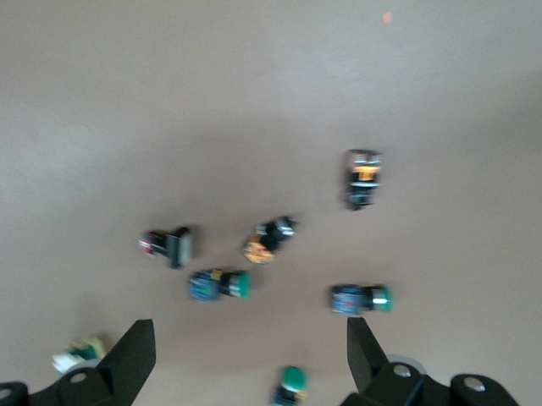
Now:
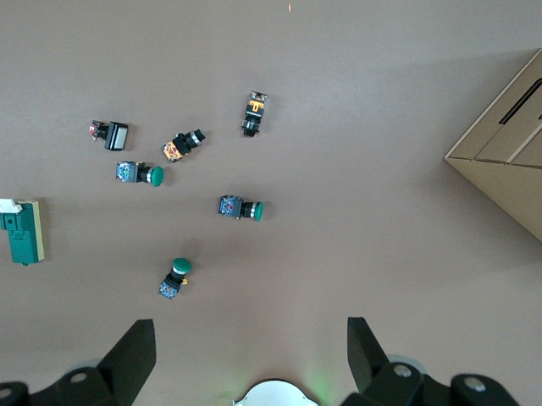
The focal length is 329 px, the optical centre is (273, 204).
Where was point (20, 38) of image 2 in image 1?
[21, 150]
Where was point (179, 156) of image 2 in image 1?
[268, 256]
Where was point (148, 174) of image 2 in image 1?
[231, 287]
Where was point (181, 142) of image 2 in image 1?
[268, 239]
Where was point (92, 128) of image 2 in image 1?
[145, 245]
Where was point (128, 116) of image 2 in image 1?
[185, 216]
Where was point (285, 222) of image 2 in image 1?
[419, 299]
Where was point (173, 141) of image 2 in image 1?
[258, 241]
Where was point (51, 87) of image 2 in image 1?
[77, 202]
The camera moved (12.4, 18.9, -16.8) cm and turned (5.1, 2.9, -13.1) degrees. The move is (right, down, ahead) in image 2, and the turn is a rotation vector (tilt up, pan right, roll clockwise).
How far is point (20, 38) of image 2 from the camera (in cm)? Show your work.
Same point in image 1: (21, 150)
Lens distortion: small
Without the rotation = (21, 150) rotated by (-5.1, -2.9, 13.1) degrees = (15, 119)
Disparity in y = 119 - 38 = 81 px
Pixels from centre = 119 - 204 = -85 px
Depth = (focal length × move down - pixels from centre × move ahead) / disparity = (329 × 18.9 - (-85) × (-16.8)) / 81 = (6218.1 - 1428) / 81 = 4790.1 / 81 = 59.1 cm
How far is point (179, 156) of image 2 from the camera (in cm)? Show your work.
Same point in image 1: (268, 256)
Lens distortion: small
Without the rotation = (268, 256) rotated by (-5.1, -2.9, 13.1) degrees = (236, 282)
Disparity in y = 282 - 156 = 126 px
Pixels from centre = 282 - 204 = 78 px
Depth = (focal length × move down - pixels from centre × move ahead) / disparity = (329 × 18.9 - 78 × (-16.8)) / 126 = (6218.1 - (-1310.4)) / 126 = 7528.5 / 126 = 59.8 cm
